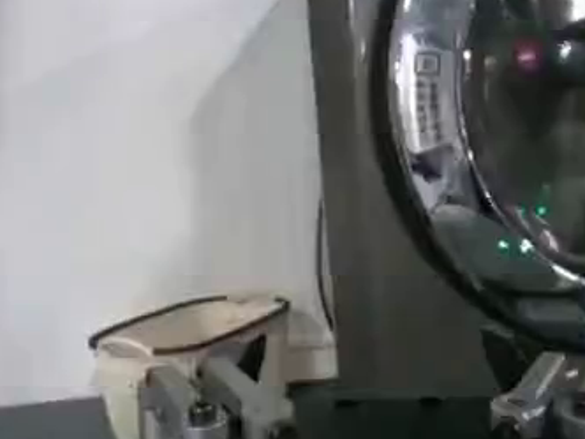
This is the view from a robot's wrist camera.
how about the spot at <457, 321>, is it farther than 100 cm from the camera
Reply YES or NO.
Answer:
NO
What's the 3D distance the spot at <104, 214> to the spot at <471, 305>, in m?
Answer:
1.006 m
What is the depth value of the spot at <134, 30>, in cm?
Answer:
138.1 cm
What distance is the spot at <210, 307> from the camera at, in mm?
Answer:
1253 mm
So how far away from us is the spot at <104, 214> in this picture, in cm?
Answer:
138.1 cm
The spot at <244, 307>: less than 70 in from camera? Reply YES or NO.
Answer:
YES
